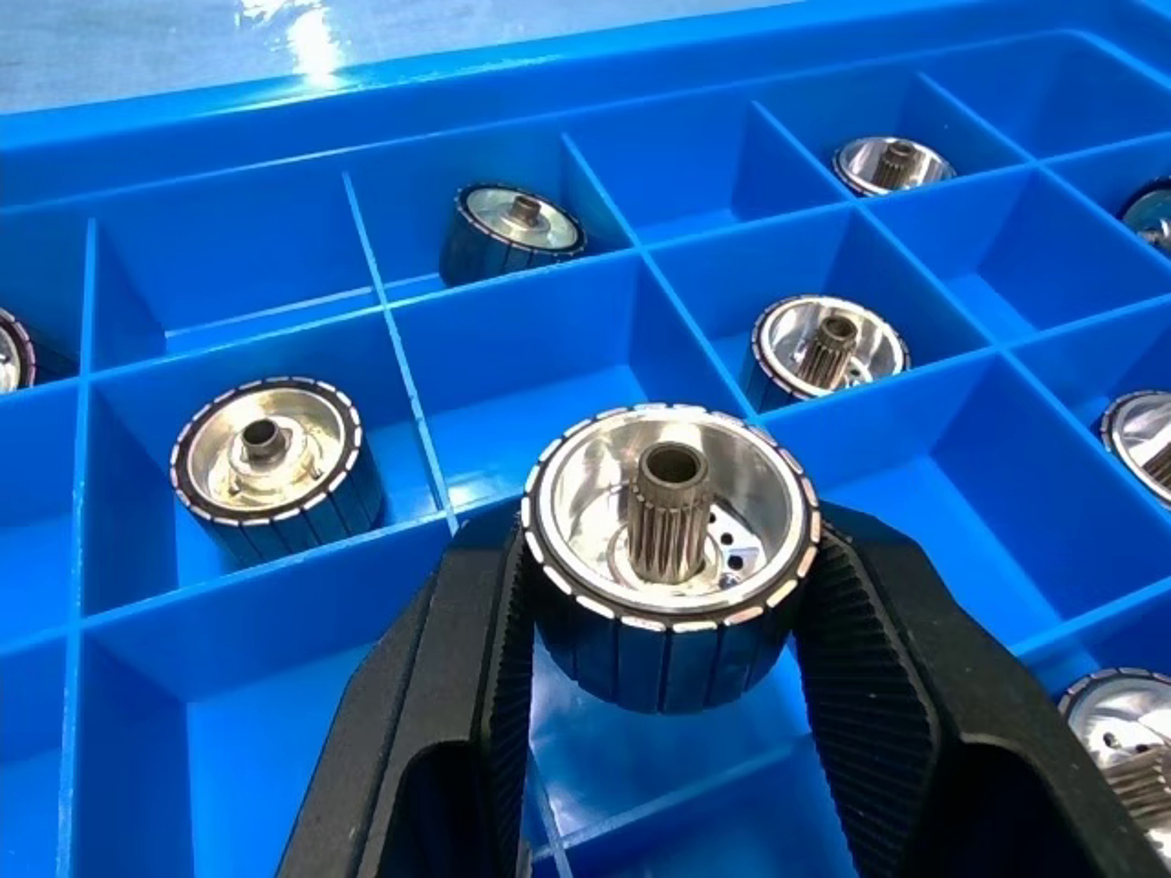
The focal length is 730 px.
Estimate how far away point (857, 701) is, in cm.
7.3
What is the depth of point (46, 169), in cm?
13.7
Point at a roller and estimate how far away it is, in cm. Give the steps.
Location: (670, 531)
Edges: (671, 406), (671, 712)
Span in pixels = 712 − 406 = 306 px
Actual span ≈ 3.8 cm
Depth = focal length × actual span / span in pixels = 730 × 3.8 / 306 = 9.1 cm
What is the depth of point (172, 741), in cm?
11.7
